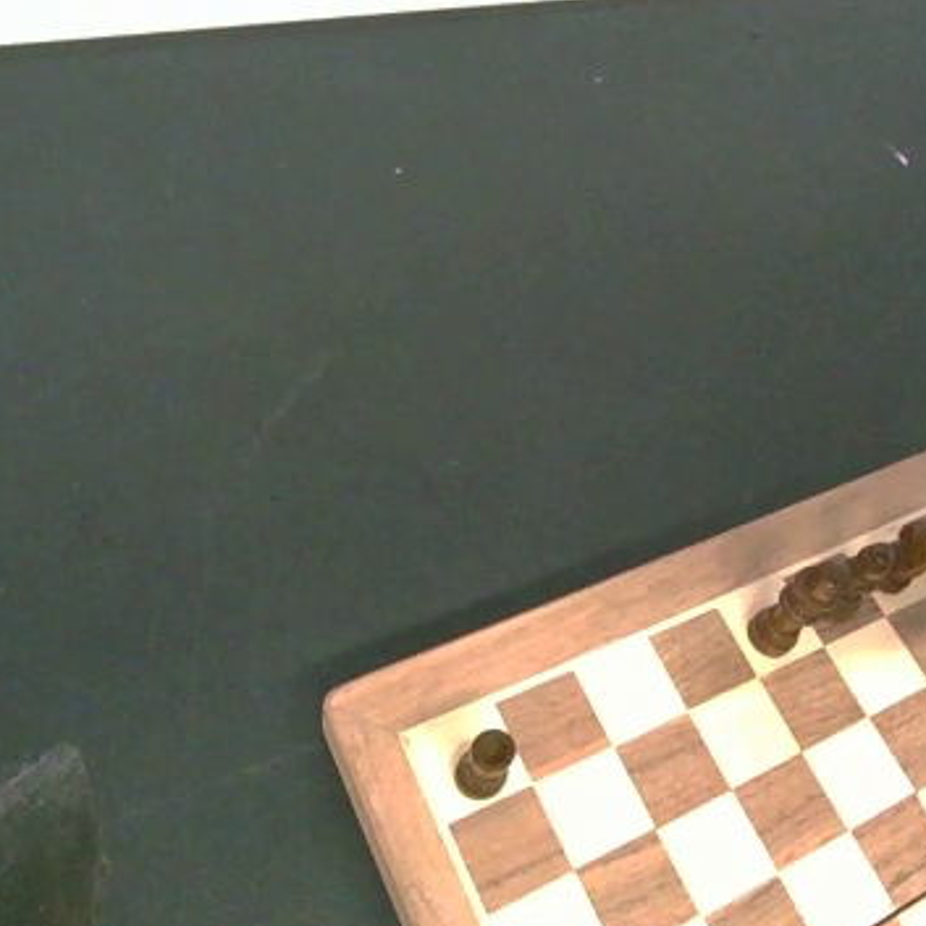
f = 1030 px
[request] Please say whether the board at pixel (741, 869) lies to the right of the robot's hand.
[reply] yes
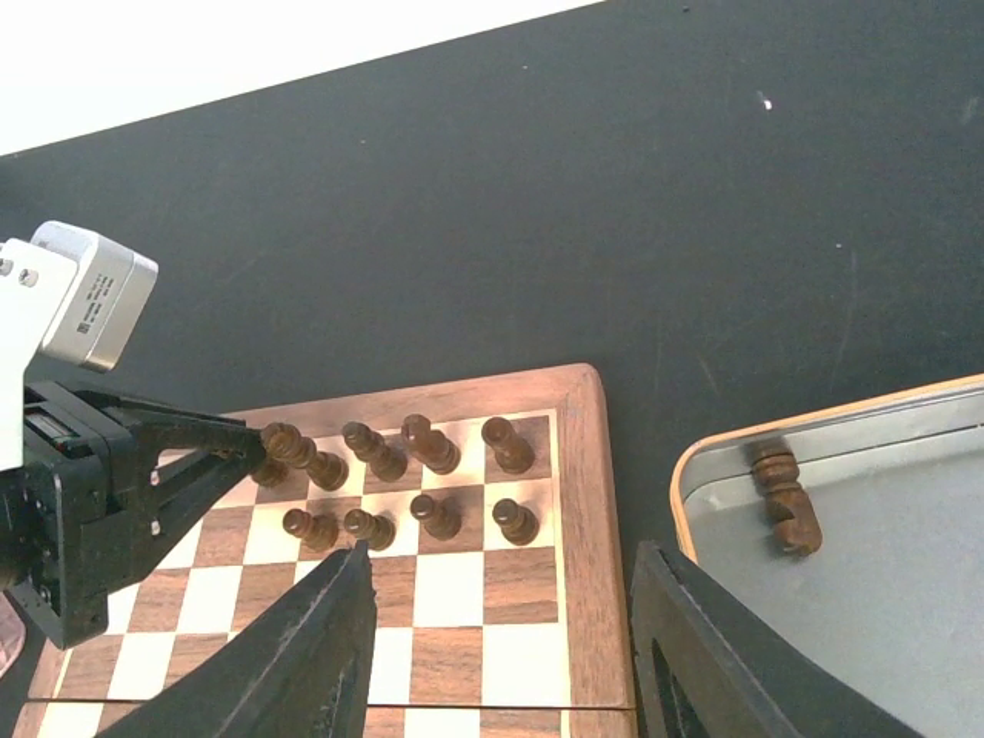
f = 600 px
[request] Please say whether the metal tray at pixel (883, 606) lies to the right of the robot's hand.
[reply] yes
